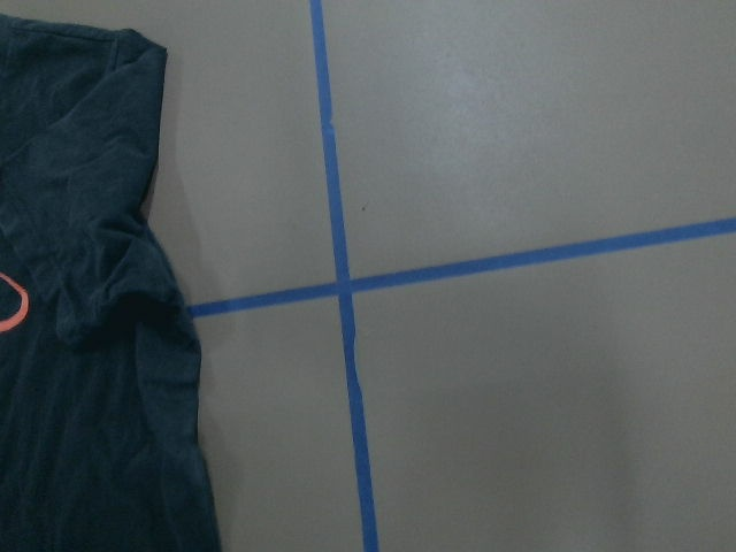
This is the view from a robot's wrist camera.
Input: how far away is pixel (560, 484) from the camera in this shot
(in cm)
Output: approx. 32.4 cm
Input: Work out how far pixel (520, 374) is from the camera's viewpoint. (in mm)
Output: approx. 343 mm
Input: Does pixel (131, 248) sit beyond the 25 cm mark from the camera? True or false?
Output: true
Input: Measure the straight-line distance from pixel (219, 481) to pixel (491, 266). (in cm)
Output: approx. 23.7 cm
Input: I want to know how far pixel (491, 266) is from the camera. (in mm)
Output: approx. 363 mm
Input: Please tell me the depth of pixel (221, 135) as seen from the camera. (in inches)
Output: approx. 16.9 in
